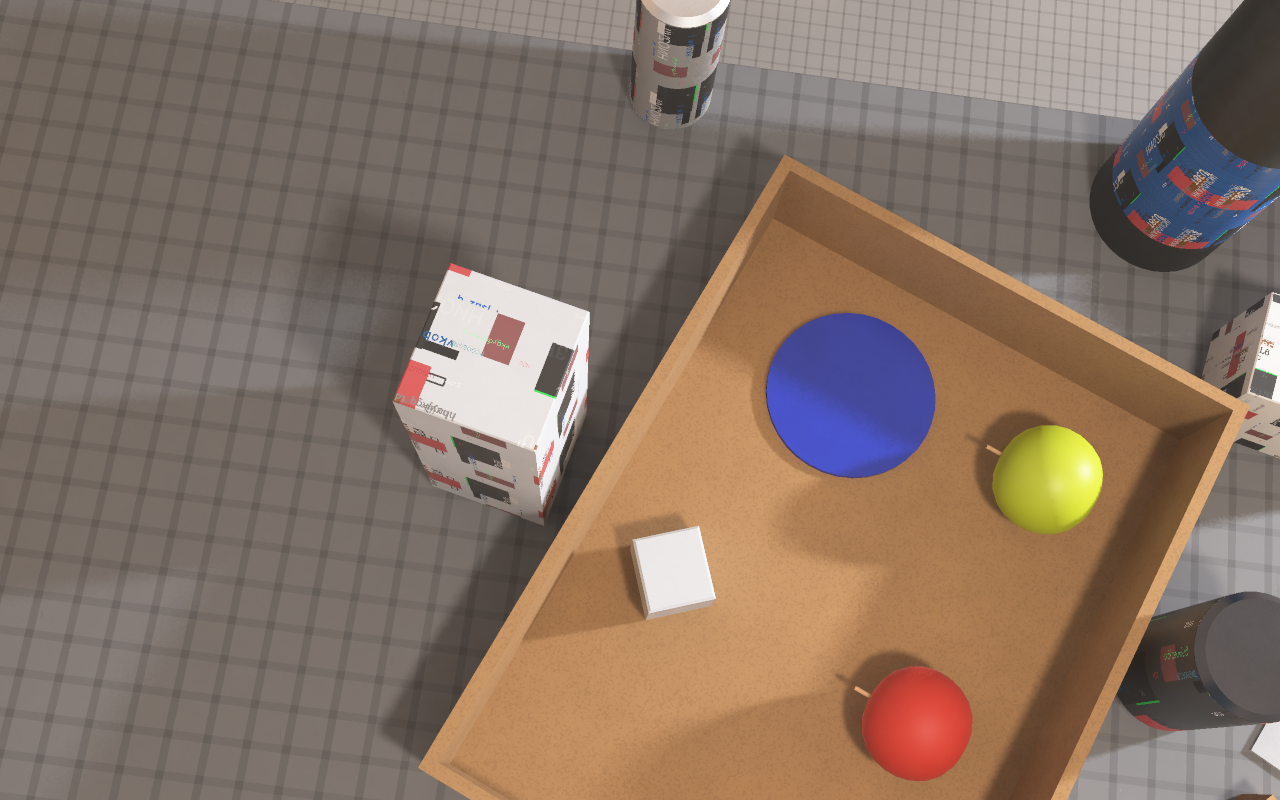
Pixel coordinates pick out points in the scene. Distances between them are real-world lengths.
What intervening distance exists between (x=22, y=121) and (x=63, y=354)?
0.521 ft

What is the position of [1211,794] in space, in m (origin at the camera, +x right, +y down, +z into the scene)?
(0.329, 0.227, 0.804)

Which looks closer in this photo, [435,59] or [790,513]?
[790,513]

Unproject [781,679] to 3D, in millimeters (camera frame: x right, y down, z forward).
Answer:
(82, 162, 808)

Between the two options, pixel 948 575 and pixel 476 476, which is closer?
pixel 476 476

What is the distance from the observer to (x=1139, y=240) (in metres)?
0.861

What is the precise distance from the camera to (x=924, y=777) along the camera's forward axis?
2.481ft

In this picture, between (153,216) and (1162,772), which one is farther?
(153,216)

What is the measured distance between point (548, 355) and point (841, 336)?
26.6 cm

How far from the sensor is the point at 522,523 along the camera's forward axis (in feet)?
2.716

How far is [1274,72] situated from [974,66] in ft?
3.785

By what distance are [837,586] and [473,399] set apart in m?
0.284

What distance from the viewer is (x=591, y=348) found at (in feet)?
2.817

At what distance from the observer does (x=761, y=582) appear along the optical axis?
822mm

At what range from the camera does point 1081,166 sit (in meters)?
0.906

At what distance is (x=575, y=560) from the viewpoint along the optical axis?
0.821 m

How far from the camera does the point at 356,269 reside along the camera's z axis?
865 millimetres
